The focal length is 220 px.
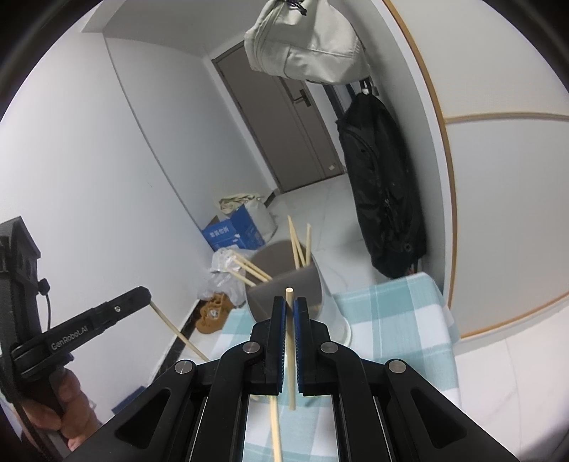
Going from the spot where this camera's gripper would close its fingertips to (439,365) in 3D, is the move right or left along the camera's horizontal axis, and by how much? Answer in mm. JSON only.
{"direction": "right", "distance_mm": 195}

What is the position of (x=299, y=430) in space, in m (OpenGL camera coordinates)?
(0.012, -0.250, -0.221)

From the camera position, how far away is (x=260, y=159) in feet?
8.183

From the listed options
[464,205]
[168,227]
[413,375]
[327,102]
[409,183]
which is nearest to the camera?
[413,375]

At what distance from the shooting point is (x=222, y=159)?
1891mm

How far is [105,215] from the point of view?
2.730ft

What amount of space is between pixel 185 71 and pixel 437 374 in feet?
8.723

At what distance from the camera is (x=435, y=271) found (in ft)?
1.381

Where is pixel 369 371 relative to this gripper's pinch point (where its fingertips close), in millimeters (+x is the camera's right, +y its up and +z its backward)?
(29, -11, 59)

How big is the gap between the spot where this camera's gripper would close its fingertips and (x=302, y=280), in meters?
0.161

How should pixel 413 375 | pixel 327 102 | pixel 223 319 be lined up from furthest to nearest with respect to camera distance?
pixel 327 102 → pixel 223 319 → pixel 413 375

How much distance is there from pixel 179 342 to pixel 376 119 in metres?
1.361

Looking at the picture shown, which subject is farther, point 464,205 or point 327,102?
point 327,102

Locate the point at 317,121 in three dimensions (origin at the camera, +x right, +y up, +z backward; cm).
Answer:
(29.4, 137.9, -211.1)

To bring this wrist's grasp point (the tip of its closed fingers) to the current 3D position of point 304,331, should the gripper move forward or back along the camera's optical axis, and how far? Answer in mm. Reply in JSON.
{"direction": "back", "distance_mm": 36}

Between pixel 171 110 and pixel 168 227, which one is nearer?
pixel 168 227

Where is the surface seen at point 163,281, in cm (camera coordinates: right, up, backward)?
(-74.1, -20.2, -110.9)

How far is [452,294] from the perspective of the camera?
14.00 inches

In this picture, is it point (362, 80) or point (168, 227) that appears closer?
point (362, 80)

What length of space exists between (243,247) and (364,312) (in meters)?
1.207

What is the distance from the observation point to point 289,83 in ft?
6.226

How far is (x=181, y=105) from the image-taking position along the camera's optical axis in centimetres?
145.5

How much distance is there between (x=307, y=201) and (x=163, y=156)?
139.3 cm

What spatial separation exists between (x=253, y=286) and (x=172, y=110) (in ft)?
5.974

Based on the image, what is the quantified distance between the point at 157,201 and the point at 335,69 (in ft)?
4.186

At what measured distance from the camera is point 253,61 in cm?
31.2

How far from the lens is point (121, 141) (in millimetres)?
929
